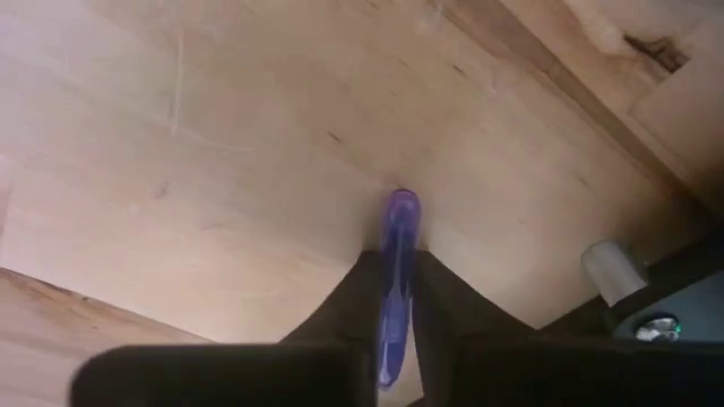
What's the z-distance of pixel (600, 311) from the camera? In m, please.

Approximately 0.119 m

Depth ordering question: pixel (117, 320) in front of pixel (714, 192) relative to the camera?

No

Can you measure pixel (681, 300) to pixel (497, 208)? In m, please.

Approximately 0.046 m

